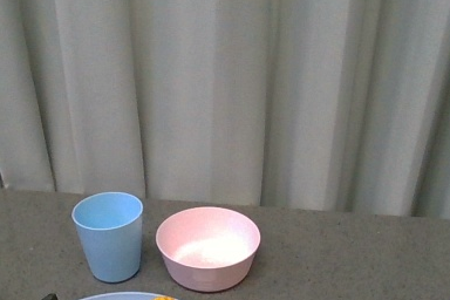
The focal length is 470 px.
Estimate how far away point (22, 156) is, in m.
0.69
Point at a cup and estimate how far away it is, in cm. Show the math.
Location: (107, 218)
Edges: (107, 192), (107, 281)
Size in the image = 281 - 192 = 89 px
Real size: about 10.3 cm
Distance from the camera = focal length * real size / size in the image = 470 * 10.3 / 89 = 54.4 cm
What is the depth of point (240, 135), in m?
0.64
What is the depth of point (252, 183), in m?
0.68
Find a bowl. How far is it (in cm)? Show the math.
Location: (209, 245)
Edges: (159, 249), (257, 249)
Size in the image = 257 - 159 = 98 px
Real size: about 11.3 cm
Distance from the camera = focal length * real size / size in the image = 470 * 11.3 / 98 = 54.2 cm
